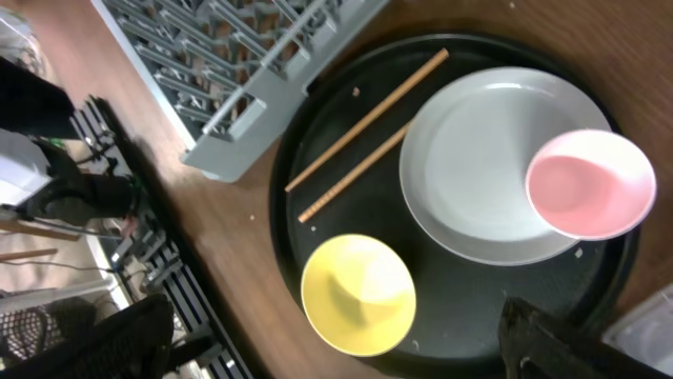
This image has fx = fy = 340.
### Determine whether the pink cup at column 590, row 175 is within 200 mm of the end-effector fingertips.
No

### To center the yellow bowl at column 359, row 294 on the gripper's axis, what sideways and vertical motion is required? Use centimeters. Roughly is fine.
Right: 3 cm, then down: 20 cm

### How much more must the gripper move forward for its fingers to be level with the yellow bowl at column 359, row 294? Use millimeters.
230 mm

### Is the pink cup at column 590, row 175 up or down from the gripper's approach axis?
Down

